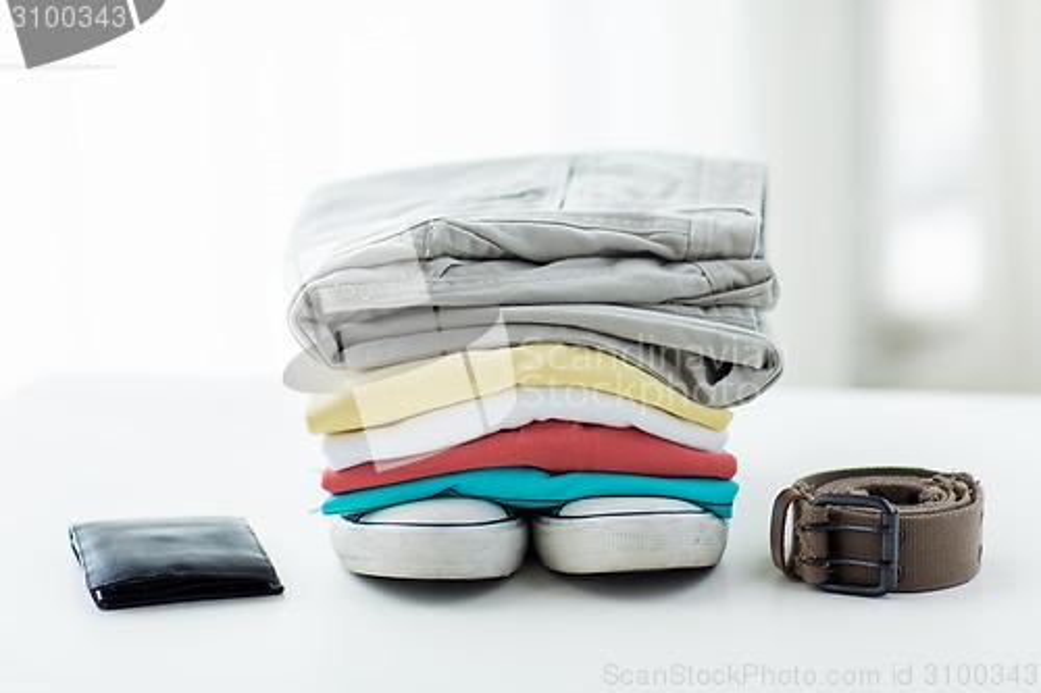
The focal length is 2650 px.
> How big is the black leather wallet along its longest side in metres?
0.10
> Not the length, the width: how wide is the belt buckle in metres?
0.05
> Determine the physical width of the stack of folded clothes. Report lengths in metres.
0.25
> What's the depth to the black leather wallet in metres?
1.37
